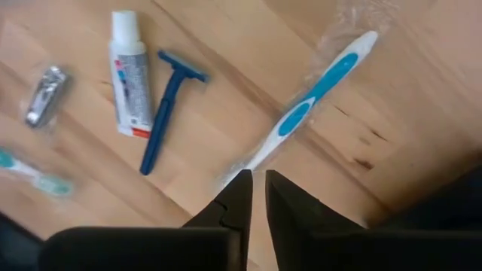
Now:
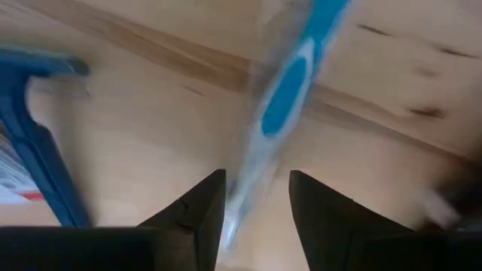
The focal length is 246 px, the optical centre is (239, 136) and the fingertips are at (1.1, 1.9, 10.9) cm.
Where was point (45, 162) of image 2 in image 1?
[166, 116]
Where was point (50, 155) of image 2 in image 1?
[169, 114]
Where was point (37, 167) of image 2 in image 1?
[162, 116]
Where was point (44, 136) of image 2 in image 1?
[173, 103]
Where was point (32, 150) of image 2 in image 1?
[166, 107]
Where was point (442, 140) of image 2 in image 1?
[369, 184]
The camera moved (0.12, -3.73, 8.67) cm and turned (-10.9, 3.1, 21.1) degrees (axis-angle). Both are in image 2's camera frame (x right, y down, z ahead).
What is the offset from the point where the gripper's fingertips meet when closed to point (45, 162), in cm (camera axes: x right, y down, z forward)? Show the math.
Match in image 1: (166, 116)
Lens distortion: small
With the camera's turn undone = (166, 116) rotated by (10.9, -3.1, -21.1) degrees = (138, 100)
Parallax in x = 138 - 45 = 93 px
Pixels from centre = 138 - 239 = -101 px
Depth = (focal length · move right - pixels from centre · move ahead) / parallax = (246 · 0.12 - (-101) · 8.67) / 93 = (29.52 - (-875.67)) / 93 = 905.19 / 93 = 9.7 cm
Right of the camera = (x - centre x) · depth / focal length = (45 - 239) · 9.7 / 246 = -7.6 cm
Down from the camera = (y - centre y) · depth / focal length = (162 - 136) · 9.7 / 246 = 1.0 cm
Offset = (right, down, depth) - fingertips = (-7.6, 1.0, 9.7) - (1.1, 1.9, 10.9) = (-8.7, -0.9, -1.2) cm
Would closing now pinch that exact spot? no
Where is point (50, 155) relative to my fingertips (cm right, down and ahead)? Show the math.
Match in image 1: (169, 114)
Lens distortion: small
With the camera's turn undone = (169, 114) rotated by (10.9, -3.1, -21.1) degrees = (140, 97)
Parallax in x = 140 - 50 = 90 px
Pixels from centre = 140 - 239 = -99 px
Depth = (focal length · move right - pixels from centre · move ahead) / parallax = (246 · 0.12 - (-99) · 8.67) / 90 = (29.52 - (-858.33)) / 90 = 887.85 / 90 = 9.9 cm
Right of the camera = (x - centre x) · depth / focal length = (50 - 239) · 9.9 / 246 = -7.6 cm
Down from the camera = (y - centre y) · depth / focal length = (155 - 136) · 9.9 / 246 = 0.8 cm
Offset = (right, down, depth) - fingertips = (-7.6, 0.8, 9.9) - (1.1, 1.9, 10.9) = (-8.7, -1.1, -1.0) cm
Would closing now pinch that exact spot? no
